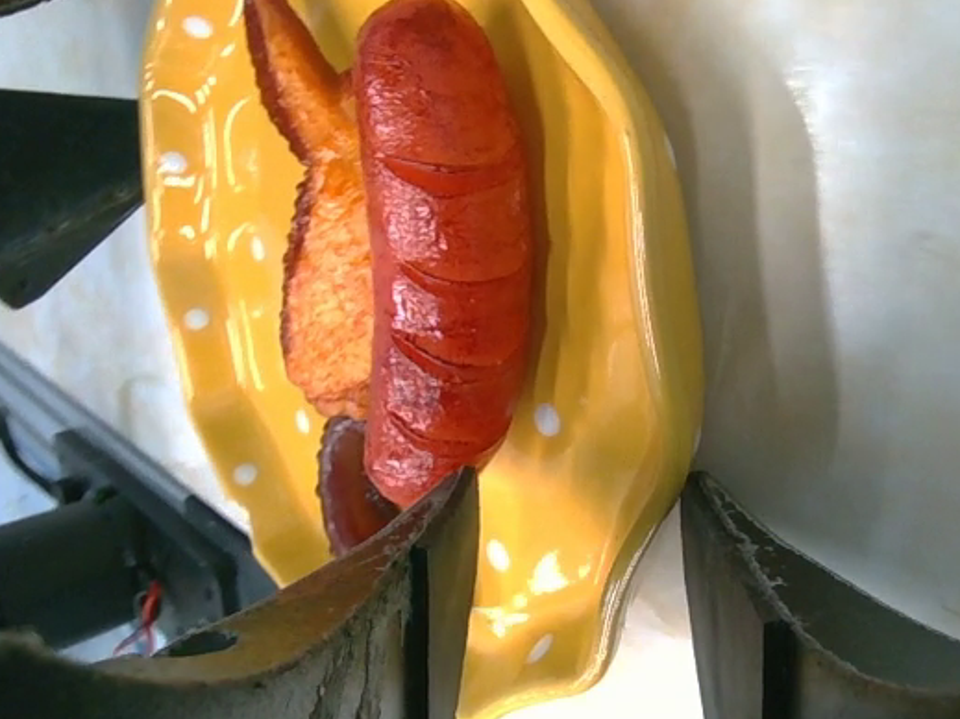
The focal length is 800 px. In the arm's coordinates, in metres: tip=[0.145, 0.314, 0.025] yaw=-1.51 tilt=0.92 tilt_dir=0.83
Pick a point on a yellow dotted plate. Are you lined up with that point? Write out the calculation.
Yellow dotted plate: at (581, 479)
Where the gripper would land, going straight down: (611, 476)
Error right in the picture ≈ -0.009 m
Error up in the picture ≈ -0.004 m
Picture right, in the arm's axes = (cos(yaw), sin(yaw)) = (cos(-1.51), sin(-1.51)) = (0.061, -0.998)
Picture up, in the arm's axes = (-sin(yaw), cos(yaw)) = (0.998, 0.061)
Move = error right · picture right + error up · picture up = -0.009 · (0.061, -0.998) + (-0.004) · (0.998, 0.061) = (-0.005, 0.009) m
Goal = tip + move = (0.145, 0.314) + (-0.005, 0.009) = (0.140, 0.323) m
Distance to move = √((-0.005)² + 0.009²) = 0.010 m
Lined up (within 0.02 m)? 0.010 < 0.02, so yes
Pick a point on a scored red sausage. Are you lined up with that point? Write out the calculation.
Scored red sausage: at (446, 178)
Where the gripper would land, going straight down: (611, 476)
Error right in the picture ≈ -0.019 m
Error up in the picture ≈ 0.055 m
Picture right, in the arm's axes = (cos(yaw), sin(yaw)) = (cos(-1.51), sin(-1.51)) = (0.061, -0.998)
Picture up, in the arm's axes = (-sin(yaw), cos(yaw)) = (0.998, 0.061)
Move = error right · picture right + error up · picture up = -0.019 · (0.061, -0.998) + 0.055 · (0.998, 0.061) = (0.054, 0.022) m
Goal = tip + move = (0.145, 0.314) + (0.054, 0.022) = (0.199, 0.336) m
Distance to move = √(0.054² + 0.022²) = 0.058 m
Lined up (within 0.02 m)? 0.058 ≥ 0.02, so no
